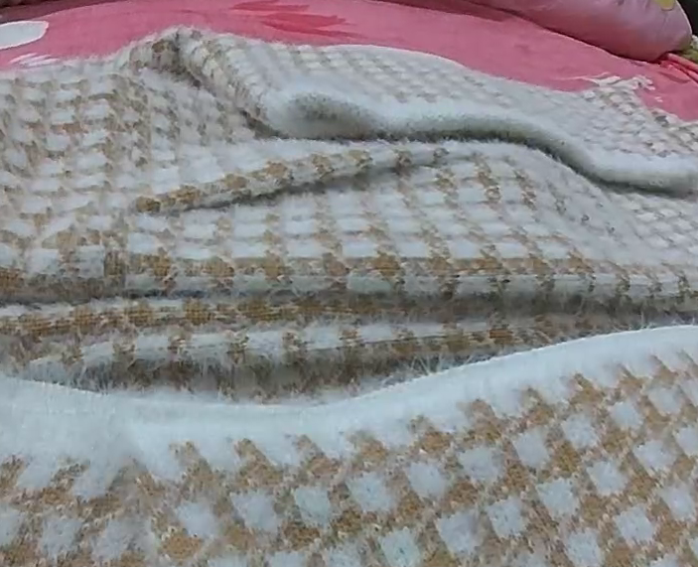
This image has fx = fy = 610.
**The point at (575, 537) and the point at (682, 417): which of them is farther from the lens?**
The point at (682, 417).

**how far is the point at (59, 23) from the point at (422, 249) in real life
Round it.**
48 centimeters.

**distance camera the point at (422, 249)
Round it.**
16 centimeters.

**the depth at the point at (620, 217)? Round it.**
22 centimeters.

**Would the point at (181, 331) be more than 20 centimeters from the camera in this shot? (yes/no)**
No.

